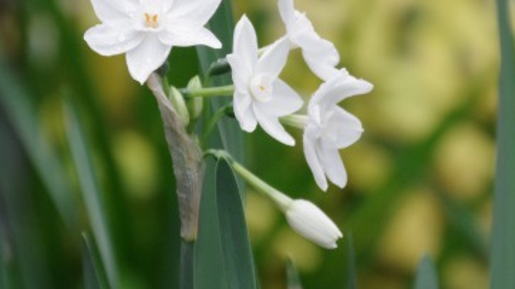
Prompt: Jaw opening for the flower stem located at (x=252, y=180), in inches? Tell me briefly.
Response: 0.1 inches, roughly.

Prompt: Jaw opening for the dried sheath at stem located at (x=181, y=160), in inches? Tell me briefly.
Response: 0.3 inches, roughly.

Prompt: what length is the dried sheath at stem located at (x=181, y=160)
(Unit: inches) Tell me briefly.
Response: close to 1.5 inches

Prompt: Where along the depth axis is the flower stem located at (x=252, y=180), counting from the camera, in inches? Tell me briefly.
Response: Approximately 17.6 inches.

